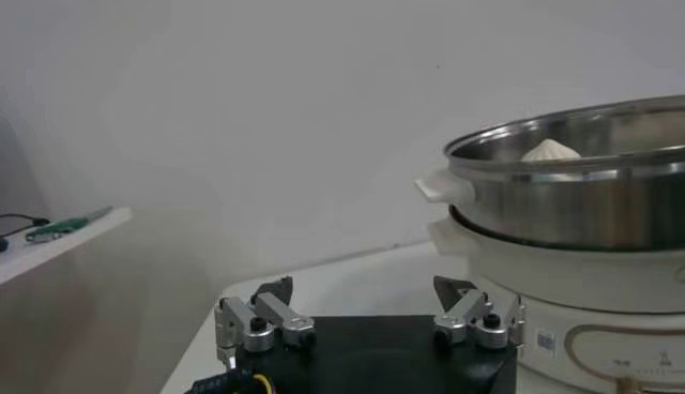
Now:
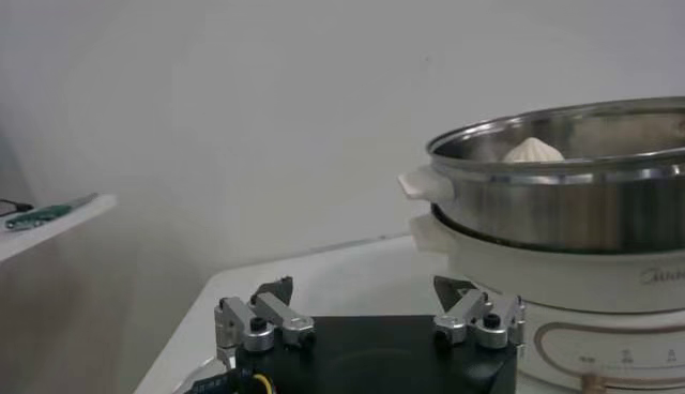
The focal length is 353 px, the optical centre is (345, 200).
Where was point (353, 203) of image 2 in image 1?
[367, 211]
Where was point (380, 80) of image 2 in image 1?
[391, 88]
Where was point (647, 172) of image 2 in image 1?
[674, 166]
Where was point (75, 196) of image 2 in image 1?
[91, 209]
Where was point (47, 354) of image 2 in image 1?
[64, 368]
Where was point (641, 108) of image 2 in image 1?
[660, 106]
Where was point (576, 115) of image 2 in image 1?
[594, 115]
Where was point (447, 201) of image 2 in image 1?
[468, 204]
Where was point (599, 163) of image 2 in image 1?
[624, 158]
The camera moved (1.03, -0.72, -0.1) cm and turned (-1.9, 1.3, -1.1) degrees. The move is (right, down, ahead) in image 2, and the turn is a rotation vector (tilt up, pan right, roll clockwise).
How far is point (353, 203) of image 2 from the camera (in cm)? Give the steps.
In image 1: (367, 211)
Lens distortion: small
Without the rotation = (367, 211) rotated by (1.9, -1.3, 1.1) degrees = (359, 200)
Disparity in x = 359 - 353 = 6 px, too small to triangulate
Depth by eye ≈ 70.3 cm
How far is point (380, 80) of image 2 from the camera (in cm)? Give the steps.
In image 1: (391, 88)
Lens distortion: small
Without the rotation = (391, 88) rotated by (1.9, -1.3, 1.1) degrees = (386, 76)
Disparity in x = 386 - 380 = 6 px, too small to triangulate
Depth by eye ≈ 63.5 cm
